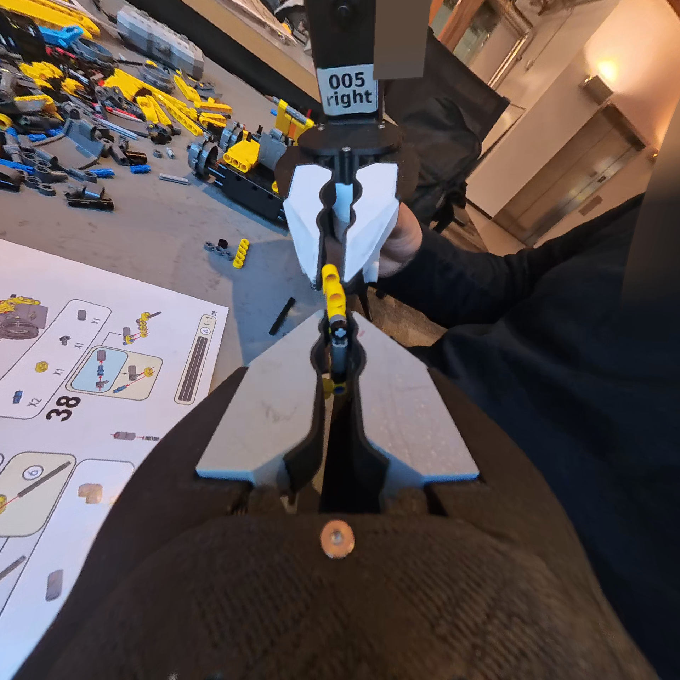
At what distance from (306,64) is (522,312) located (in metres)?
0.675

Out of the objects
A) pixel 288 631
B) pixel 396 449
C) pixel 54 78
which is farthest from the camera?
pixel 54 78

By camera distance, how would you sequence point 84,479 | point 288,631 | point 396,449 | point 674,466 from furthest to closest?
point 674,466 → point 84,479 → point 396,449 → point 288,631

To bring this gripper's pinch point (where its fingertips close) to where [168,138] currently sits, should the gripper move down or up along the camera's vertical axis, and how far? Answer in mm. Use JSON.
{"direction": "up", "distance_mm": 192}

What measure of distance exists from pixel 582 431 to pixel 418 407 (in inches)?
5.74

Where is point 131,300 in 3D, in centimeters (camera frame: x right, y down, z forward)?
(-12.4, -2.4, 17.0)

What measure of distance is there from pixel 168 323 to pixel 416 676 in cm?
18.5

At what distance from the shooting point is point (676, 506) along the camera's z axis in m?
0.126

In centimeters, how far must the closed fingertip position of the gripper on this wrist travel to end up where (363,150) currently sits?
11.3

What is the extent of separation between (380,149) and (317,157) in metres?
0.042

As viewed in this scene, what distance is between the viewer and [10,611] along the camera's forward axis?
0.081 metres

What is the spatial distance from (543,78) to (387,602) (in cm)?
635.4

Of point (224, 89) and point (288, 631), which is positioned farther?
point (224, 89)

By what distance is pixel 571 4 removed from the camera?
3.976 metres

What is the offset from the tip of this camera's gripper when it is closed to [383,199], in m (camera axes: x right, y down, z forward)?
(0.024, -0.062, 0.003)

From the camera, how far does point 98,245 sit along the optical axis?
0.597ft

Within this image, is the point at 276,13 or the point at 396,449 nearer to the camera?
the point at 396,449

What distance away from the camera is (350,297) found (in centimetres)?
29.7

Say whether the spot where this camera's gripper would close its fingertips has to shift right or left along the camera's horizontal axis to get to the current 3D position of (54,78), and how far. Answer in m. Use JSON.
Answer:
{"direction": "left", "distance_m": 0.248}

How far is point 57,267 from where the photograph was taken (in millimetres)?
160

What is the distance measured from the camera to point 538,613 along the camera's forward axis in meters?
0.042

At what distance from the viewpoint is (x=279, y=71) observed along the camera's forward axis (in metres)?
0.552

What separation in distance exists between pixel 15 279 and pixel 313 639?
205 mm

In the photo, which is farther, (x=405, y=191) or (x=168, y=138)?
(x=168, y=138)

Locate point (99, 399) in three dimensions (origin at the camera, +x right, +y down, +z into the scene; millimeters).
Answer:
(-108, 27, 128)

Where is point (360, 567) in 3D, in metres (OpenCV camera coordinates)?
(0.003, 0.037, 0.046)

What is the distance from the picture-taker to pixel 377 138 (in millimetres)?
192
